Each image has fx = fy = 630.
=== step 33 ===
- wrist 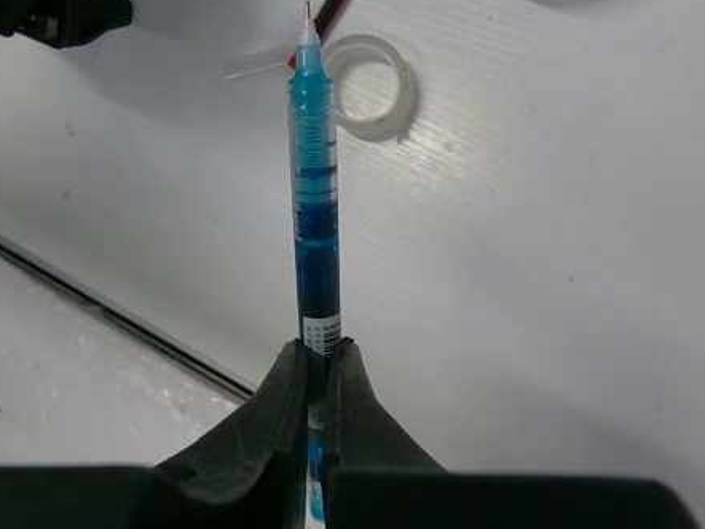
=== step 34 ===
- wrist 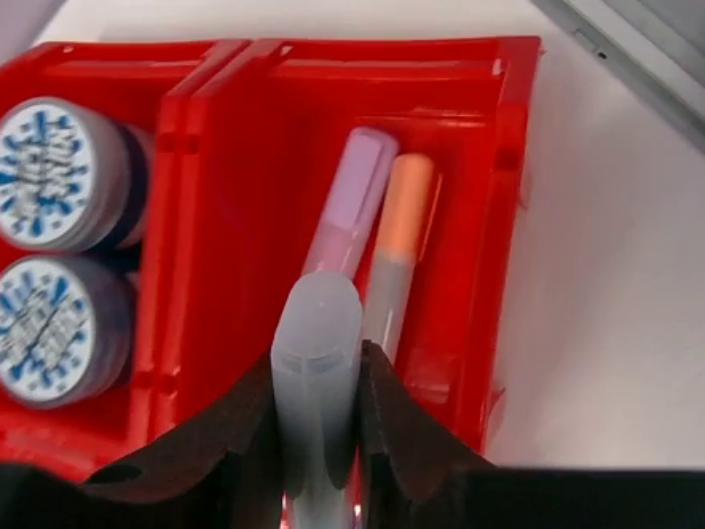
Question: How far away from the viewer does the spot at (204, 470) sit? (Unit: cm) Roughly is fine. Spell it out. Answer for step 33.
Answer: Seven centimetres

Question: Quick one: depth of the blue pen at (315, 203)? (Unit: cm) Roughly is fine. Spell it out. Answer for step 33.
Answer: Thirteen centimetres

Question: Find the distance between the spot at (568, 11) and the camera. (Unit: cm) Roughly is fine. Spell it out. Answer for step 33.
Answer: Thirty-one centimetres

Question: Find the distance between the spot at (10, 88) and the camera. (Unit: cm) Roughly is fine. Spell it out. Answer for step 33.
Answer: Forty centimetres

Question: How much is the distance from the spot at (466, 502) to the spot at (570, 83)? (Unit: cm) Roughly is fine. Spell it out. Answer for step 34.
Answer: Twenty-six centimetres

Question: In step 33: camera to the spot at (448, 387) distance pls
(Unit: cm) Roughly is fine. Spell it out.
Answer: Thirty-three centimetres

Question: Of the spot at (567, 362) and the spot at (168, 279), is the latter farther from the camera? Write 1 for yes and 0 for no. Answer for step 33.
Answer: 1

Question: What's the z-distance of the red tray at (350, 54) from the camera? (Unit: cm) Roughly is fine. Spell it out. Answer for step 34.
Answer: Twenty-six centimetres

